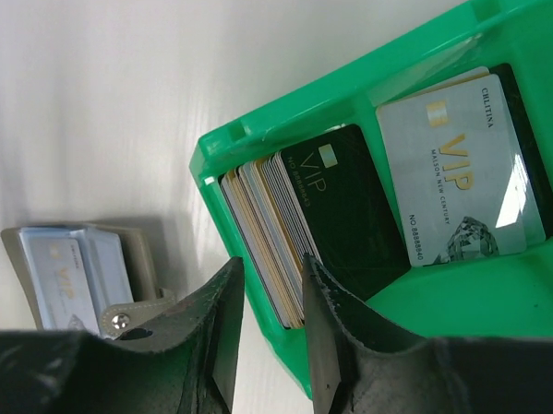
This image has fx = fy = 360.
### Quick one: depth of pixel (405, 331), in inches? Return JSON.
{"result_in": 3.0}

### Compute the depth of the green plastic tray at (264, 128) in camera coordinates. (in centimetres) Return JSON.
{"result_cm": 13.4}

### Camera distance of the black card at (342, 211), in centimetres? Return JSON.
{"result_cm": 18.2}

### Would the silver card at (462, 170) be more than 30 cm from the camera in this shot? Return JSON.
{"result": false}

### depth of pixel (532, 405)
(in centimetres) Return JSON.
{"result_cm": 3.0}

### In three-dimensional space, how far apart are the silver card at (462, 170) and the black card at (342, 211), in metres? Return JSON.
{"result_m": 0.061}

